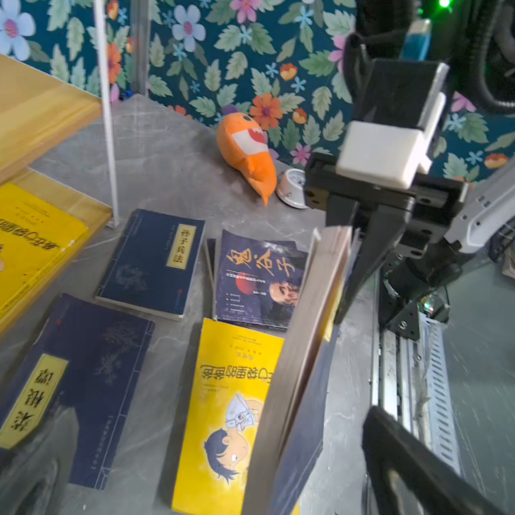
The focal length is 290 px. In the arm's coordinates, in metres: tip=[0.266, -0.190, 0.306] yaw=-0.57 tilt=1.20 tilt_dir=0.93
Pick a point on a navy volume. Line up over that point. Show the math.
Navy volume: pixel (155, 259)
Going straight down, the gripper lands at: (169, 502)
Offset right in the image ~ -0.054 m
Offset up in the image ~ 0.291 m
Image right, in the arm's axes = (cos(yaw), sin(yaw)) = (cos(-0.57), sin(-0.57)) = (0.842, -0.540)
Image up, in the arm's axes = (-sin(yaw), cos(yaw)) = (0.540, 0.842)
Move = offset right * image right + offset up * image up = -0.054 * (0.842, -0.540) + 0.291 * (0.540, 0.842) = (0.112, 0.274) m
New position = tip + move = (0.266, -0.190) + (0.112, 0.274) = (0.378, 0.084) m
Distance to move = sqrt(0.112**2 + 0.274**2) = 0.296 m
Lined up already (within 0.02 m)? 0.296 >= 0.02, so no
